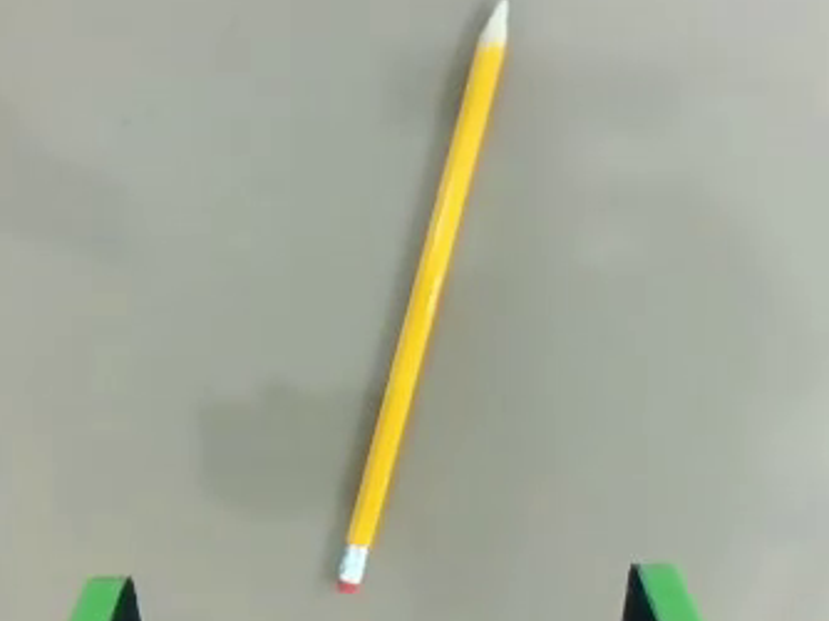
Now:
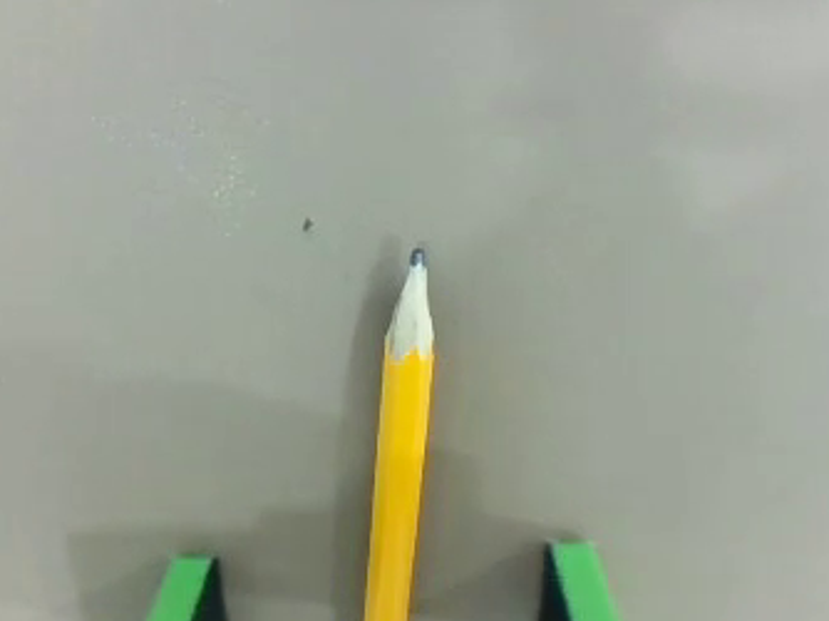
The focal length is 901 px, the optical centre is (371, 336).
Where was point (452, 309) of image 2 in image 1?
[515, 35]
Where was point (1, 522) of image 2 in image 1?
[210, 119]
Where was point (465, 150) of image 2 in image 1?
out of view
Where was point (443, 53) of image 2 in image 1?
out of view
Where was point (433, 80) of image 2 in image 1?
out of view
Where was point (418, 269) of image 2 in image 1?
[503, 3]
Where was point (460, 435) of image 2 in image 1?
[507, 110]
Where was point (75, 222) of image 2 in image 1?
out of view
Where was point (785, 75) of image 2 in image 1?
out of view
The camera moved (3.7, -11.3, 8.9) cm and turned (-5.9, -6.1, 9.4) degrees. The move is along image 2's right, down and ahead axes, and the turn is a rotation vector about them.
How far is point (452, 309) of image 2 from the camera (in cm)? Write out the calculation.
Same point in image 1: (515, 35)
Lens distortion: too large to triangulate
Depth by eye ≈ 14.0 cm
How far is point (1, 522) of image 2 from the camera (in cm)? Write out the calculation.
Same point in image 1: (210, 119)
Lens distortion: too large to triangulate
Depth by eye ≈ 15.2 cm
